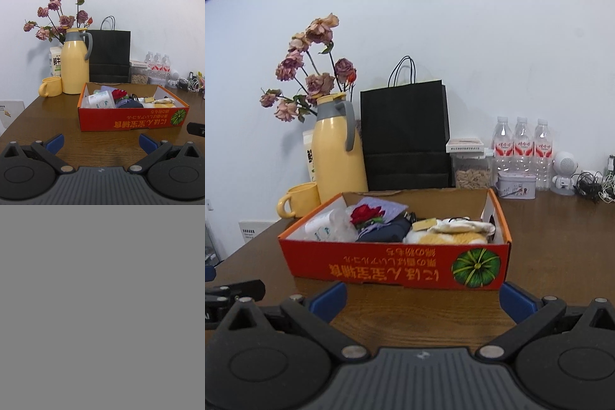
How much distance separates the camera from the seed jar at (471, 167) in cm? Digits only.
Answer:
61.1
Range to the tin at (515, 187) in cm? Digits only.
Answer:
58.3
How much distance lies between the seed jar at (471, 167) and pixel (308, 350), point to point in cm? Digits only.
Answer:
61.0
Are the camera and pixel (597, 213) separated by more than 30cm?
Answer:
Yes
Camera-to-pixel (308, 350) range in cm? Digits only.
Answer:
5.0
How much more distant from the viewpoint is pixel (223, 238) than pixel (353, 295) in cm? Digits only.
Answer:
96.9
Along the viewing direction, how far away is pixel (528, 67) in cm? Digits only.
Answer:
57.3
Camera distance of pixel (502, 318) in cm? Digits only.
Answer:
22.5
